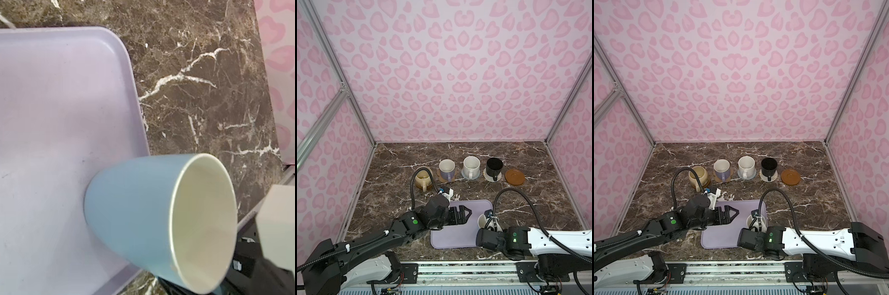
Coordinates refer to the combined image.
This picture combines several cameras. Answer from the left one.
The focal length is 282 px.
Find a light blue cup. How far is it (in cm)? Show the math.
Location: (141, 215)
Edges: (140, 268), (190, 154)
Size in the image = sqrt((190 - 140)**2 + (268 - 154)**2) = 124 px
Actual size ~ 8.1 cm
Distance = focal length * actual size / size in the image = 282 * 8.1 / 124 = 18.4 cm
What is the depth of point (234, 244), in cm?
21.4
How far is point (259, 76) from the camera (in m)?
0.546
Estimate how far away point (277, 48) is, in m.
0.623
